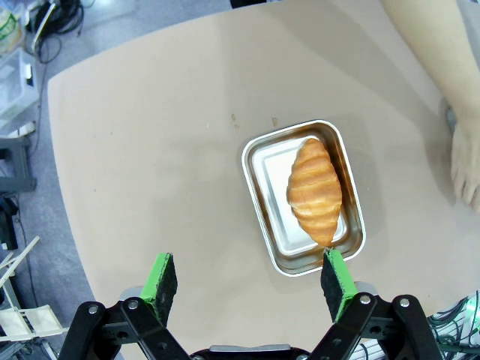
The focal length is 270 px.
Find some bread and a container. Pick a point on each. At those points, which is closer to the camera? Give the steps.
Bread: pixel (313, 191), depth ≈ 33.1 cm
Container: pixel (268, 155), depth ≈ 36.8 cm
Comparison: 33.1 < 36.8
Closer to the camera: bread
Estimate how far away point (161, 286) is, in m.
0.12
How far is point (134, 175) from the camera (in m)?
0.39
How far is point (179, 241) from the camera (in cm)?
39.3
